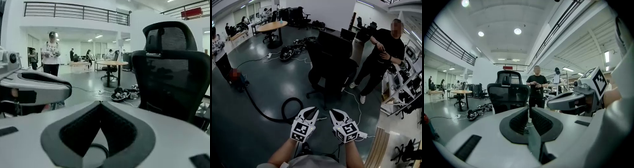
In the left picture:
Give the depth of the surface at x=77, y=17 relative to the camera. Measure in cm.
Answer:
394.2 centimetres
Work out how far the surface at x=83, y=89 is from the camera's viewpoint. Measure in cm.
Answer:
279.2 centimetres
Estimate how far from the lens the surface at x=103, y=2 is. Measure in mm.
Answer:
4201 millimetres
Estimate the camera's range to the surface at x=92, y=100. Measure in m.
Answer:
2.212 metres
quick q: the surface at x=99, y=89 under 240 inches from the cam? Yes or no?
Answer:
Yes
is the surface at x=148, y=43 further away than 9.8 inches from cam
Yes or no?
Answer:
Yes
